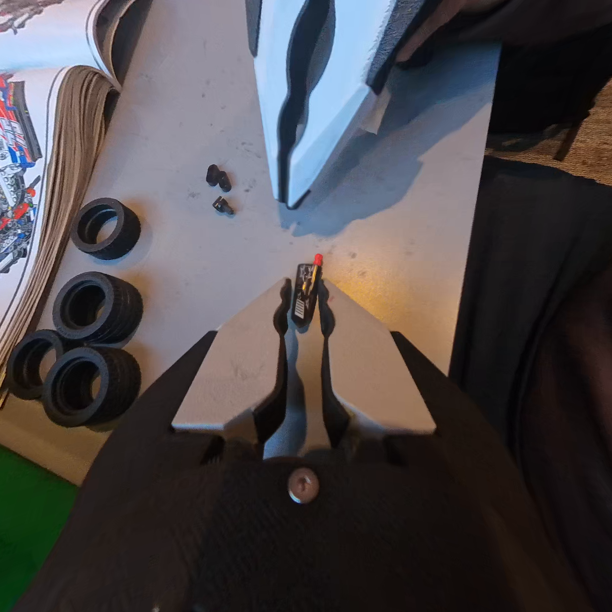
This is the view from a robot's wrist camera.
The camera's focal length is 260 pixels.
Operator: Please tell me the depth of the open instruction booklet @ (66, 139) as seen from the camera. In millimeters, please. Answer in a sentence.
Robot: Measured from the camera, the open instruction booklet @ (66, 139) is 189 mm away.
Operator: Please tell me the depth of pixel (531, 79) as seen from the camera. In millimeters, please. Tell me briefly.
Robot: Pixel (531, 79) has a depth from the camera of 661 mm.
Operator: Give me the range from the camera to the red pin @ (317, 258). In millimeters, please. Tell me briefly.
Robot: The red pin @ (317, 258) is at a depth of 155 mm.
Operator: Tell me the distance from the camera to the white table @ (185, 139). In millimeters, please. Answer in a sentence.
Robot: From the lens, the white table @ (185, 139) is about 200 mm away.
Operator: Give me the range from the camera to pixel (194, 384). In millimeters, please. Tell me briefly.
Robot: The camera sees pixel (194, 384) at a depth of 75 mm.
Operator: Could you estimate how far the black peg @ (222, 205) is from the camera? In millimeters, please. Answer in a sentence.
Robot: Seen from the camera, the black peg @ (222, 205) lies at a depth of 173 mm.
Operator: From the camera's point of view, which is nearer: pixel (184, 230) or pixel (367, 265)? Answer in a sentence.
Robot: Of pixel (184, 230) and pixel (367, 265), the one in front from the camera's view is pixel (367, 265).
